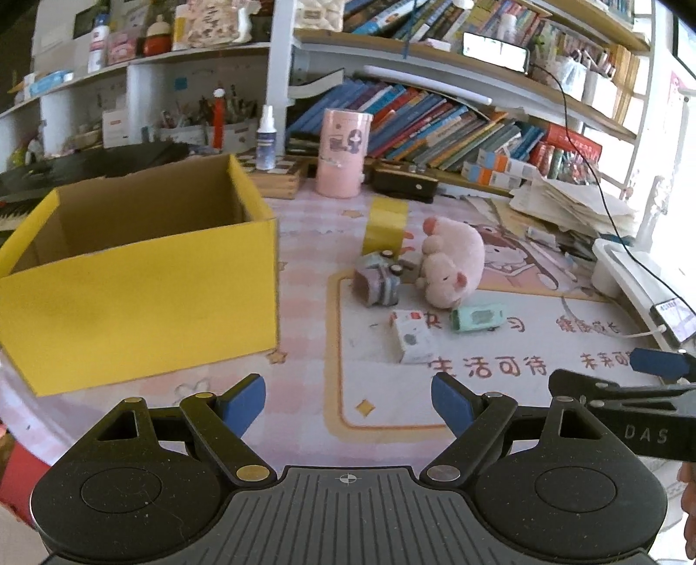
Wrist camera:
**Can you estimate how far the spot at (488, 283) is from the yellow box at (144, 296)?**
384 mm

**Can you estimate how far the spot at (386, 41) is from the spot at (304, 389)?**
647 mm

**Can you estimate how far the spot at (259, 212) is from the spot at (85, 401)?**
209 mm

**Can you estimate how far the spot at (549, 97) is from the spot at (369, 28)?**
438 mm

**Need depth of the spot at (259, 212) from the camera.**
220 mm

